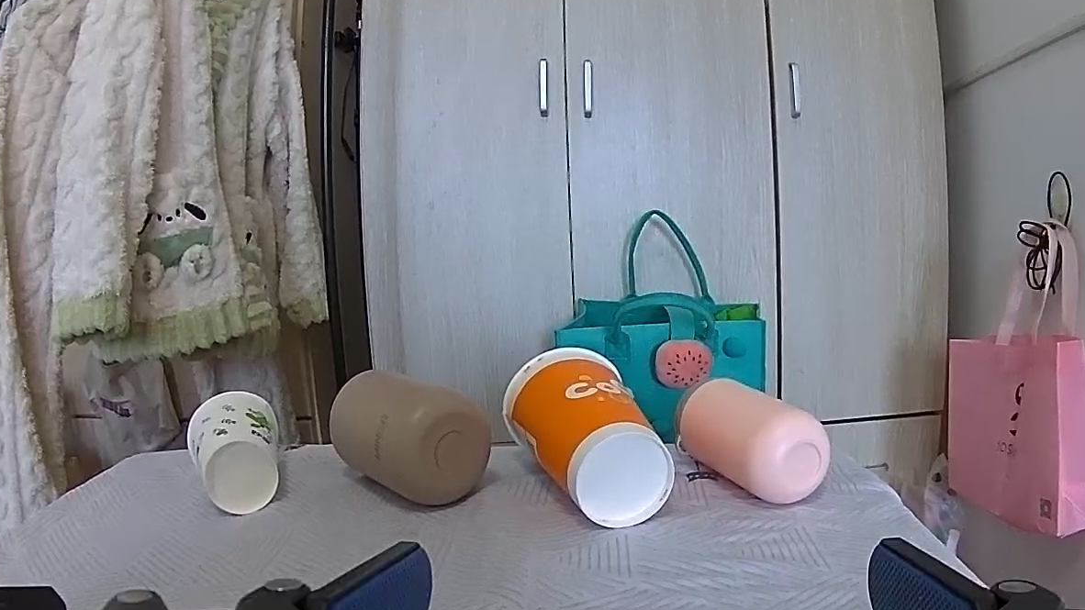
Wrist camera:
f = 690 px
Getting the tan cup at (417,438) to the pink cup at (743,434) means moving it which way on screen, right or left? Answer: right
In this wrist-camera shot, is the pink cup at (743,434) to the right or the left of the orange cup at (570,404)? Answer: right
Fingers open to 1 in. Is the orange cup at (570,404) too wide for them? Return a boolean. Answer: True
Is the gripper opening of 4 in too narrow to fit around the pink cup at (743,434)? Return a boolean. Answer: False
